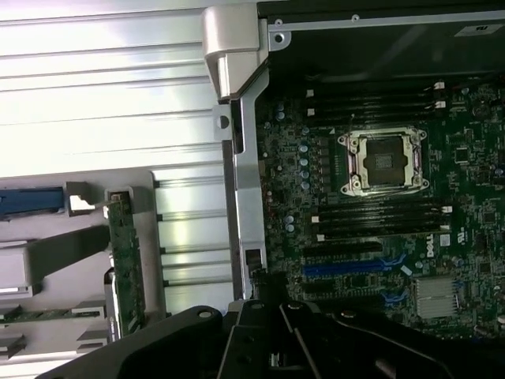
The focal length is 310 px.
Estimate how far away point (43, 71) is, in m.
0.36
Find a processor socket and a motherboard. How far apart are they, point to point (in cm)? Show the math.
Processor socket: pixel (384, 155), depth ≈ 35.0 cm
Motherboard: pixel (383, 181), depth ≈ 35.0 cm
Gap in the image plane ≈ 2.9 cm
Depth gap = 35.0 - 35.0 = 0.0 cm
Distance = √(gap in the image plane² + depth gap²) = √(2.9² + 0.0²) = 2.9 cm
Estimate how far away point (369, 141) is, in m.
0.35
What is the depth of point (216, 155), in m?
0.37
